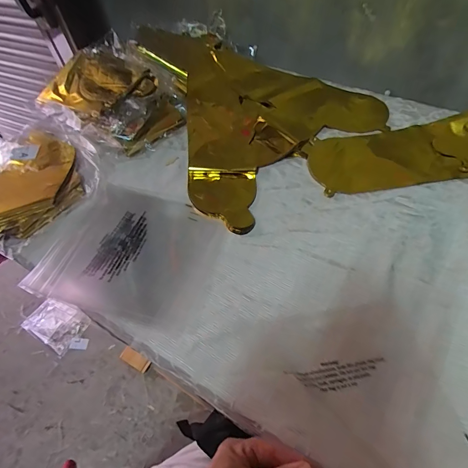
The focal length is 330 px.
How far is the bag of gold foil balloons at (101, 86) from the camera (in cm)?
60.1
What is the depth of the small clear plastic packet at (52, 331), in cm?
124.2
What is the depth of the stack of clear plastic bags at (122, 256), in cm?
45.3
